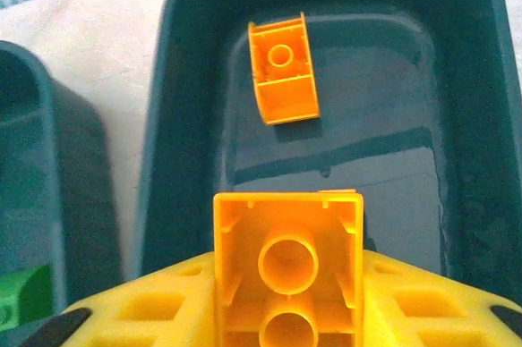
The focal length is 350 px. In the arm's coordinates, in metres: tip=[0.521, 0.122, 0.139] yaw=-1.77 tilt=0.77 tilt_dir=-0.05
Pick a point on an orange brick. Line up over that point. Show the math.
Orange brick: at (289, 263)
Spot straight below the gripper: (287, 270)
Error right in the image ≈ 0.002 m
Error up in the image ≈ 0.002 m
Image right, in the arm's axes = (cos(yaw), sin(yaw)) = (cos(-1.77), sin(-1.77)) = (-0.198, -0.980)
Image up, in the arm's axes = (-sin(yaw), cos(yaw)) = (0.980, -0.198)
Move = error right × image right + error up × image up = 0.002 × (-0.198, -0.980) + 0.002 × (0.980, -0.198) = (0.002, -0.002) m
Goal = tip + move = (0.521, 0.122) + (0.002, -0.002) = (0.523, 0.120) m
Length of the move = √(0.002² + (-0.002)²) = 0.003 m
Lined up before moving (within 0.02 m)? 0.003 < 0.02, so yes
